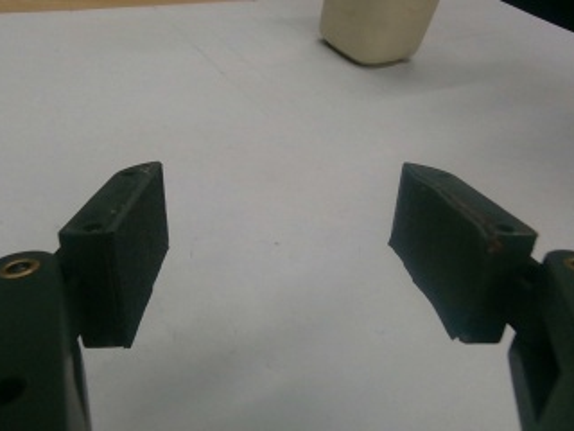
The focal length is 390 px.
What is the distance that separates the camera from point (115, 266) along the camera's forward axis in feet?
0.247

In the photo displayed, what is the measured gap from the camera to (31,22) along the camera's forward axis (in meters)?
0.322

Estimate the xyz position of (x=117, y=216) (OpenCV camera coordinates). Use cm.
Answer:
(-3.5, 0.0, 7.8)

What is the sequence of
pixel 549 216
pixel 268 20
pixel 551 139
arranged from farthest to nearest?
pixel 268 20 > pixel 551 139 > pixel 549 216

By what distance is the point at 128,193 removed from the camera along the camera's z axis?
0.089 meters

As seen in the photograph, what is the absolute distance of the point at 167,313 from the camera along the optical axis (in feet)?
0.523

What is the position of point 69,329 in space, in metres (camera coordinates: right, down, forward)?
(-0.035, 0.018, 0.060)

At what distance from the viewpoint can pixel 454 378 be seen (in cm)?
16.4

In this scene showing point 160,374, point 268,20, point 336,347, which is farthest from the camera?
point 268,20

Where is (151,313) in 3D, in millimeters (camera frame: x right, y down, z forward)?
(-56, 41, 158)

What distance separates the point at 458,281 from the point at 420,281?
1.6 cm

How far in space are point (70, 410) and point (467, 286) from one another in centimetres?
7.6

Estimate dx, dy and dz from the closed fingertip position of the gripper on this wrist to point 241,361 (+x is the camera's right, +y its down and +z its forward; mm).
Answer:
(-16, 62, 44)

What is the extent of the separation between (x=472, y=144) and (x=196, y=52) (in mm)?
237

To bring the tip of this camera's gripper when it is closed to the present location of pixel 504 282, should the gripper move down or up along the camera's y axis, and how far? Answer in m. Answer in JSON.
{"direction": "down", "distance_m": 0.018}

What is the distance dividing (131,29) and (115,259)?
34.1 cm

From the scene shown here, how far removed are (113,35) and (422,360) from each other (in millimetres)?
345

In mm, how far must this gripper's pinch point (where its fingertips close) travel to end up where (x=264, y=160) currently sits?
139

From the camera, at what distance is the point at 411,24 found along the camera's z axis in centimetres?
35.2

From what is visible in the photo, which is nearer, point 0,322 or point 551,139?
point 0,322

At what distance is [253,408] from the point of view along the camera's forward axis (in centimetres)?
14.0

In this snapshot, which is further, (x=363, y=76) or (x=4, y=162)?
(x=363, y=76)

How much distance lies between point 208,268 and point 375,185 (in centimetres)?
12.0

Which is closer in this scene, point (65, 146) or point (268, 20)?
point (65, 146)

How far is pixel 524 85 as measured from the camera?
0.401 metres

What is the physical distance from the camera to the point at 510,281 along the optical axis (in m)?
0.080

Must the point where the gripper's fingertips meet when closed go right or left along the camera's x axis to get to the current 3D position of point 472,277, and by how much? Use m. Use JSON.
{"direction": "right", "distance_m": 0.040}
